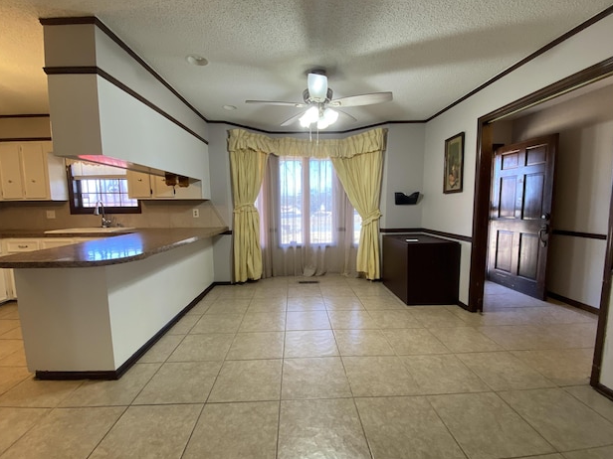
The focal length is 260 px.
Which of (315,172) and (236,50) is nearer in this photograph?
(236,50)

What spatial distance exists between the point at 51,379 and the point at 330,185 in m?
3.78

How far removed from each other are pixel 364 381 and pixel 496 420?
75 cm

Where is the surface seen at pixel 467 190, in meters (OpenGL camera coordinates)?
(1.82, 0.45, -3.02)

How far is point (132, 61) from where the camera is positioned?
6.85 feet

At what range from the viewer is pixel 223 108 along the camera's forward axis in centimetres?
331

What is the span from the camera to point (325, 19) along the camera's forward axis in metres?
1.75

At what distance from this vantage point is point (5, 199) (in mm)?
3462

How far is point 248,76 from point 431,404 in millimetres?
2967

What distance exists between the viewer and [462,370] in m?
1.95

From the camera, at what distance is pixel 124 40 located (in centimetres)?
195

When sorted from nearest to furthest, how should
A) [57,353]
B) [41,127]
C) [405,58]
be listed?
[57,353] → [405,58] → [41,127]

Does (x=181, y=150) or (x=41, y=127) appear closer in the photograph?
(x=181, y=150)

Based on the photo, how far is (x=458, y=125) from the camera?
126 inches

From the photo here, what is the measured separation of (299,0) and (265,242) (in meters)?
3.20

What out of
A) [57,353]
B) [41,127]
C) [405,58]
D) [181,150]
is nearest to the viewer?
[57,353]

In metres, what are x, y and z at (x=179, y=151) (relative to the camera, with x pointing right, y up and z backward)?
(-1.40, 0.86, -2.91)

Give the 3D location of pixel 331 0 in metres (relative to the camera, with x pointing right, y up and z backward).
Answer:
(0.15, 1.37, -1.60)

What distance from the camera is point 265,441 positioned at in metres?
1.37

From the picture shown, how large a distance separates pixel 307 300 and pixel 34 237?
352 cm

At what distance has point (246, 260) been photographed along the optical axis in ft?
13.1

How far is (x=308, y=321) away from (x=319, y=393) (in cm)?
107

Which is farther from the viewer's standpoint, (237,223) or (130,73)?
(237,223)
